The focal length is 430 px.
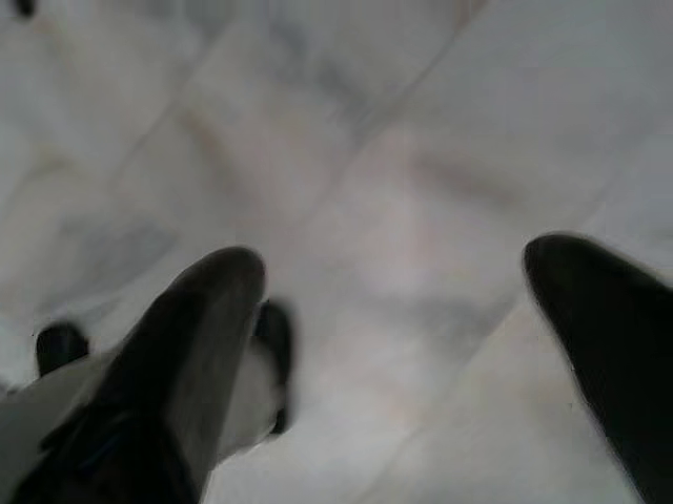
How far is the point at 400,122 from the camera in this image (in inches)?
25.71

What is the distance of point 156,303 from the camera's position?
0.250ft

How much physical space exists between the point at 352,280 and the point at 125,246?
347 millimetres

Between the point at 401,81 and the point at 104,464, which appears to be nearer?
the point at 104,464

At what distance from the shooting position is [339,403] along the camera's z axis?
2.086 ft

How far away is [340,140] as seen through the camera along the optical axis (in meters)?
0.65

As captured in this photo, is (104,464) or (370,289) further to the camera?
(370,289)

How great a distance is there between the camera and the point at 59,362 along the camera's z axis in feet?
2.00

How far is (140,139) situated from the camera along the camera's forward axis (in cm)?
65.5

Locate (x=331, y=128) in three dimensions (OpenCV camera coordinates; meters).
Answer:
(-0.008, -0.184, 0.650)

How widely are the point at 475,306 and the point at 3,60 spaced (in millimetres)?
889

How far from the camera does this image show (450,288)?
0.64 m

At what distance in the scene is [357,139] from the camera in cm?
65.0

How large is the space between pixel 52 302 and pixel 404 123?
1.967 ft

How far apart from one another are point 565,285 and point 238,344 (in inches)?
2.66

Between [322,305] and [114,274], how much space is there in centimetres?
31.7

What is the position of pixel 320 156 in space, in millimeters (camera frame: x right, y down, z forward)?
(-26, -140, 648)

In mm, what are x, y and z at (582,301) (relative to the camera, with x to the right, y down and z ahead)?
(47, 10, 81)

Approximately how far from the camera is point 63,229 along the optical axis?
64.0 centimetres

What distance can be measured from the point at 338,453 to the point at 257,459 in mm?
121

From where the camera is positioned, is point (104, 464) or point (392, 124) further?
point (392, 124)
